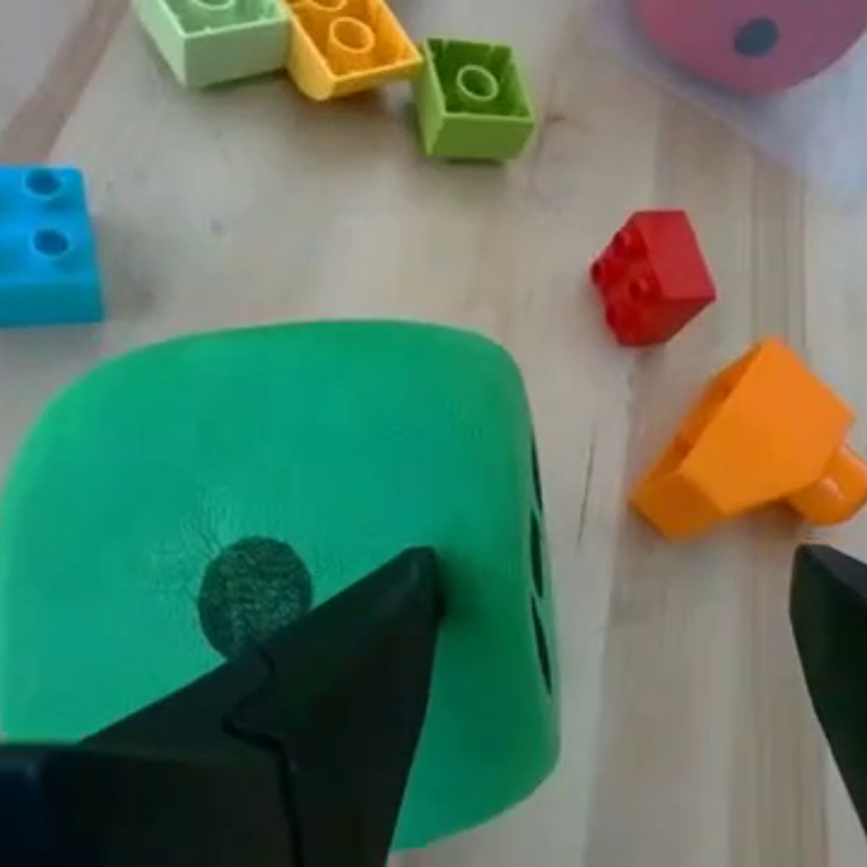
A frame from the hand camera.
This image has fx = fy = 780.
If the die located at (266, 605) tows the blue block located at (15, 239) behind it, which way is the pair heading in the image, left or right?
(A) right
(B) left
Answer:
A
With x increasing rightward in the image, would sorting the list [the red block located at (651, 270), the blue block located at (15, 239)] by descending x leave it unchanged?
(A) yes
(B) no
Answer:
A
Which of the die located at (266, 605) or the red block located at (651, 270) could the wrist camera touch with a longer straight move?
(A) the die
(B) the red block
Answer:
B
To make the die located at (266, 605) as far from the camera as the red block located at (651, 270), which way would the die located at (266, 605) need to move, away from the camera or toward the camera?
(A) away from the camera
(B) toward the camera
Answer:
A
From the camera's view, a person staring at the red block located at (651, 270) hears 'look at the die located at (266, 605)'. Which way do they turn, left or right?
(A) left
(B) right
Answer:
A
